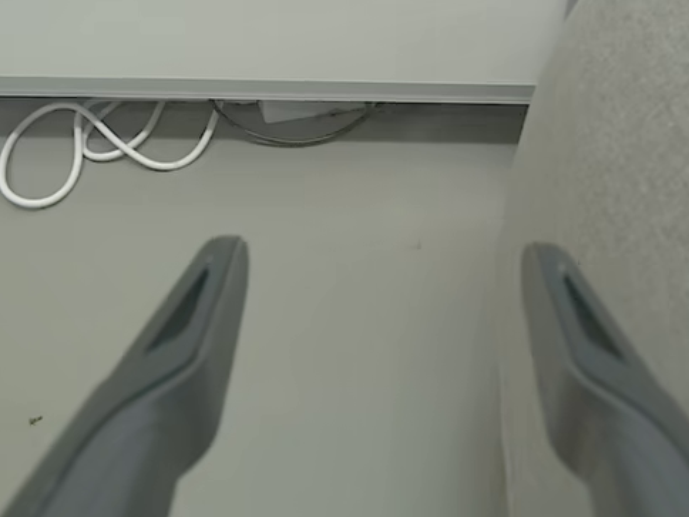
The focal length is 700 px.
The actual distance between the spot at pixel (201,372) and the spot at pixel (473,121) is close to 67.0 cm.
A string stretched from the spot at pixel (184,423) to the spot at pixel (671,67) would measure 17.8 cm.
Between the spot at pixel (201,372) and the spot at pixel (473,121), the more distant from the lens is the spot at pixel (473,121).
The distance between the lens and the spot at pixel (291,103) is 69.8 cm.
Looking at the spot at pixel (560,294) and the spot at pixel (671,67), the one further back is the spot at pixel (671,67).
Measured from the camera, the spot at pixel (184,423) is 8.4 cm away.
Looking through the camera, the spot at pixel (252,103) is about 73.6 cm away.
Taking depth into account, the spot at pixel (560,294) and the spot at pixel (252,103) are 67.7 cm apart.
